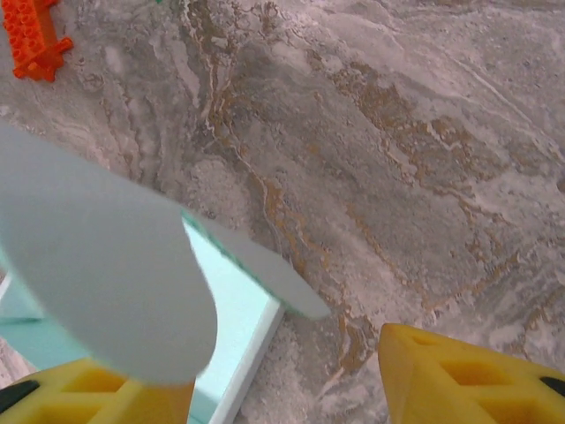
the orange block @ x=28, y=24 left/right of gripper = Left
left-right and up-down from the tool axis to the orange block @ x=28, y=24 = Left by 22 centimetres; up by 9 centimetres
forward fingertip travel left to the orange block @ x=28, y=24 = 27 centimetres
